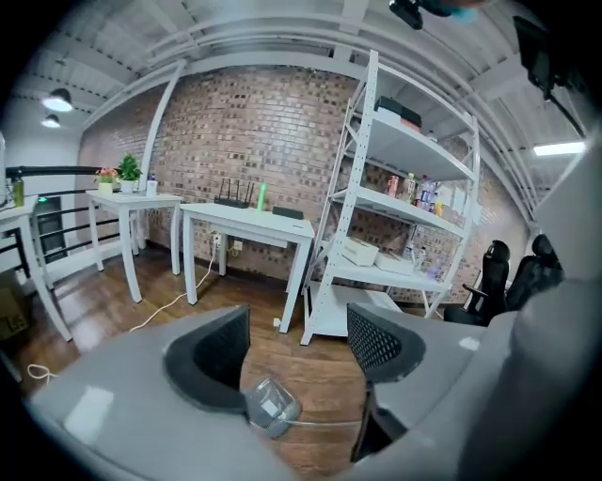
**Question:** Is the surface at (337, 354) nearer than 150 centimeters to the camera or not? Answer yes or no.
**Answer:** Yes.

**Question:** Roughly how far is the surface at (335, 109) from the surface at (323, 209) in the actual scene, in centimeters? Digits only.
**Answer:** 97.8

**Question:** Quick check: how far is the surface at (213, 157) from the surface at (234, 360), in centimeters? Digits only.
**Answer:** 162.7

**Question:** How far is the surface at (330, 306) away from the surface at (337, 354), in centimeters? Digits only.
**Answer:** 35.5

**Question:** Is the surface at (234, 360) or the surface at (213, 157) the nearer one?
**Answer:** surface at (234, 360)

**Question:** Which one's nearer, the surface at (323, 209) or the surface at (330, 306)?
**Answer:** surface at (330, 306)

